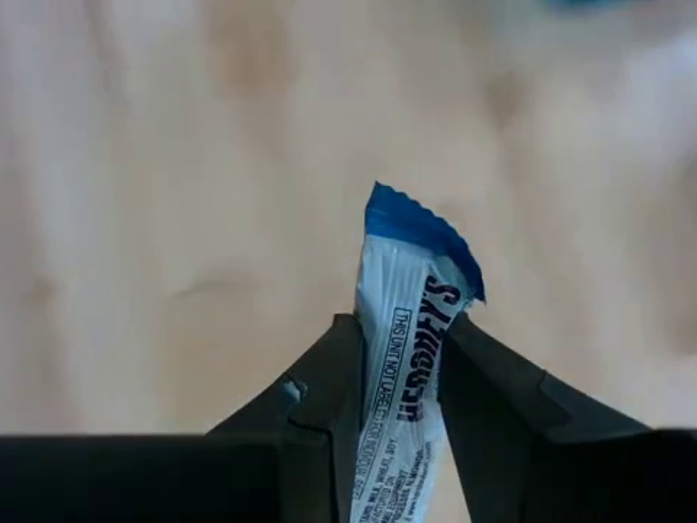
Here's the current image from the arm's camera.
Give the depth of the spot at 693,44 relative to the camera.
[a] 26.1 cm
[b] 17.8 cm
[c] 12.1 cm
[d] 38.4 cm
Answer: [a] 26.1 cm
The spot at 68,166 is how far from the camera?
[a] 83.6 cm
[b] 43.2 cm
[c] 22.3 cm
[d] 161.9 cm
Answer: [c] 22.3 cm
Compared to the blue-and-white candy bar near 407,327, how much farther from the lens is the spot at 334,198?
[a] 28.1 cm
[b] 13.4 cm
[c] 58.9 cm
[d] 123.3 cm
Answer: [b] 13.4 cm
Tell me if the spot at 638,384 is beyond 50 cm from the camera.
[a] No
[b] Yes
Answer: [a] No
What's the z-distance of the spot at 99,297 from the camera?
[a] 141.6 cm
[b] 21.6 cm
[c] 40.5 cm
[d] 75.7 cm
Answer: [b] 21.6 cm
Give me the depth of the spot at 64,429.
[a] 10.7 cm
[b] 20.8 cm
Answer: [b] 20.8 cm
